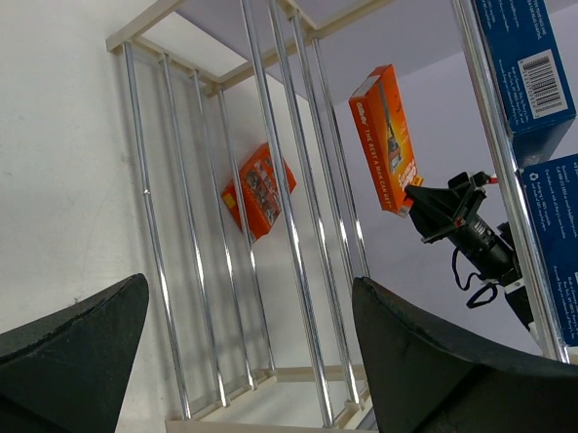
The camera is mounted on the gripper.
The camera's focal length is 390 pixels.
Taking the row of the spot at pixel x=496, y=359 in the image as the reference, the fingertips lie above it.
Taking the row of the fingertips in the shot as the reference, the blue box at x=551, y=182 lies above it.
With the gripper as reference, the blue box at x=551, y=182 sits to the right.
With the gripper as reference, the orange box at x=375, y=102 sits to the right.
